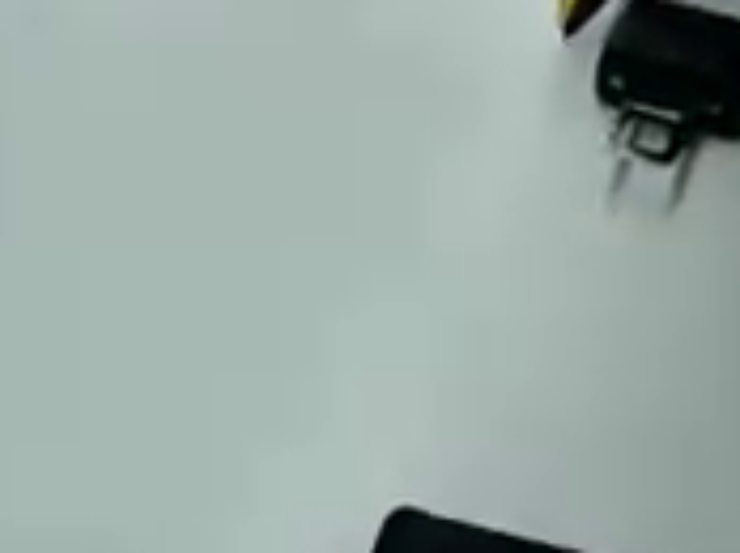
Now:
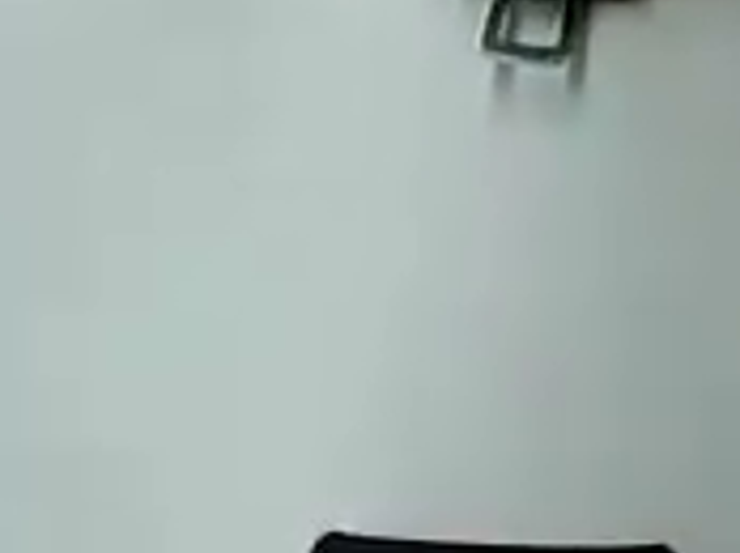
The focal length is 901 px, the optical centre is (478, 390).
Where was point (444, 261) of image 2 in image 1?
[532, 355]
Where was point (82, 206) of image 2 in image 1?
[223, 249]
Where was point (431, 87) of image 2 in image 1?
[548, 190]
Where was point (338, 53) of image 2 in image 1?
[471, 166]
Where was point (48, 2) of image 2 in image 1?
[222, 71]
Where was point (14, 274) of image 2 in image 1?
[151, 292]
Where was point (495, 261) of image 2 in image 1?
[576, 362]
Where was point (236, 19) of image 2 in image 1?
[387, 120]
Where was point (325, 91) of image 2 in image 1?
[454, 196]
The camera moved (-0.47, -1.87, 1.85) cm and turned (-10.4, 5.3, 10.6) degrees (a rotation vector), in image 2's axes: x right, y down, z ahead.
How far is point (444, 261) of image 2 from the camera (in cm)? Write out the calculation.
In image 1: (532, 355)
Lens distortion: small
Corrected for the turn = (532, 355) rotated by (10.4, -5.3, -10.6) degrees = (426, 187)
Disparity in y = 187 − 261 = -74 px
Pixels from centre = 187 − 390 = -203 px
Depth = (focal length × move down − pixels from centre × move ahead) ÷ disparity = (901 × (-1.87) − (-203) × 1.85) ÷ (-74) = (-1684.87 − (-375.55)) ÷ (-74) = -1309.32 ÷ (-74) = 17.7 cm
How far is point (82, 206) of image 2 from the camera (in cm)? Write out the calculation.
In image 1: (223, 249)
Lens distortion: too large to triangulate
Depth ≈ 18.7 cm
